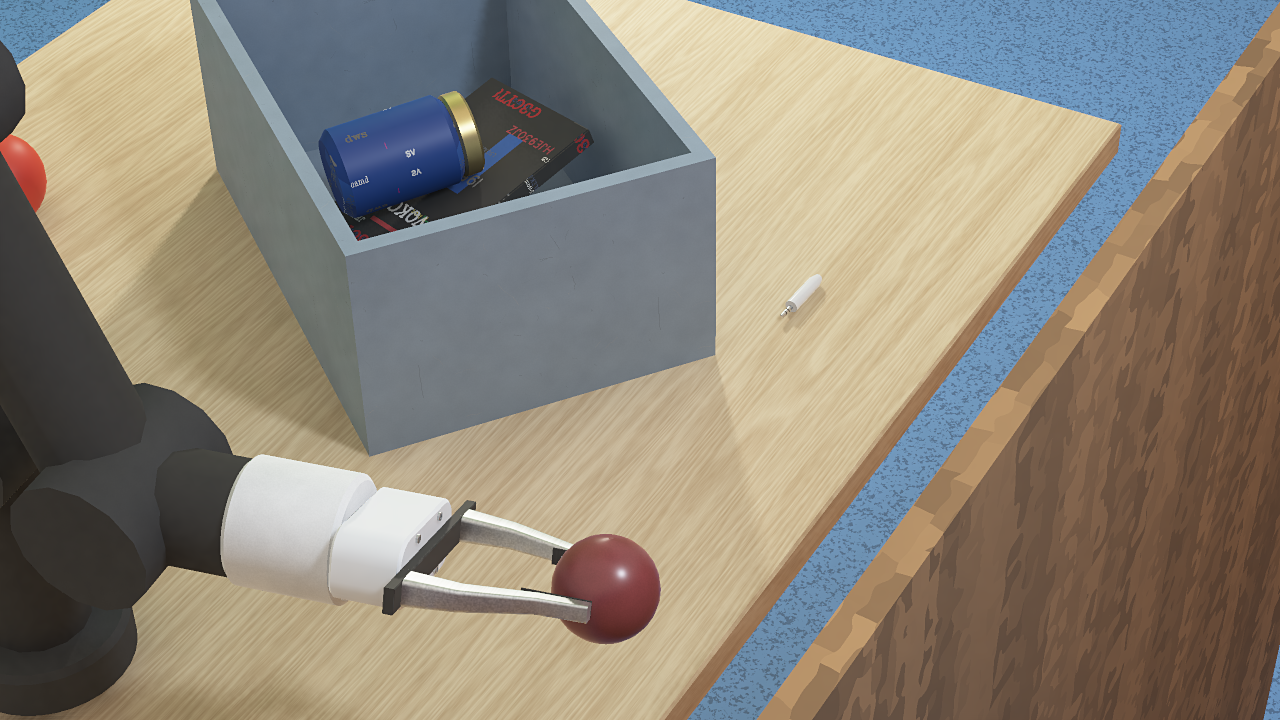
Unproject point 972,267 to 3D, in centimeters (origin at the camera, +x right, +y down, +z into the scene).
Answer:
(24.8, -6.9, 176.3)

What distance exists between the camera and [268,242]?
1.752 m

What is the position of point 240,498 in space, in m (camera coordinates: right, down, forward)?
(-0.208, 0.072, 1.231)

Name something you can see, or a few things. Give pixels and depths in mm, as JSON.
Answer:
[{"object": "jar", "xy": [401, 153], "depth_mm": 1655}, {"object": "plug", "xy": [802, 294], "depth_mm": 1727}]

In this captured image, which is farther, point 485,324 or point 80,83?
point 80,83

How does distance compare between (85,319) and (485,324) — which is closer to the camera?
(85,319)

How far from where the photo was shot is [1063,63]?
10.821 ft

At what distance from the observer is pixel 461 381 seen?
160.5 centimetres

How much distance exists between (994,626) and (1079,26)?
230.1 centimetres

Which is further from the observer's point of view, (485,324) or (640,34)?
(640,34)

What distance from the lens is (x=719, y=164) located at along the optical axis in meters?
1.874

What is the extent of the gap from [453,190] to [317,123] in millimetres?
223

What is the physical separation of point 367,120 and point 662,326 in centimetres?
25.4

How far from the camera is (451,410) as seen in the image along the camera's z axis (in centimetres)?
161.7

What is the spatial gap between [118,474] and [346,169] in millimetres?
458

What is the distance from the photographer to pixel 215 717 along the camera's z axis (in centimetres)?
142.9

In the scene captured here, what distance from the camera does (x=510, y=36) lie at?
74.88 inches

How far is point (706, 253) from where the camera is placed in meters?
1.629
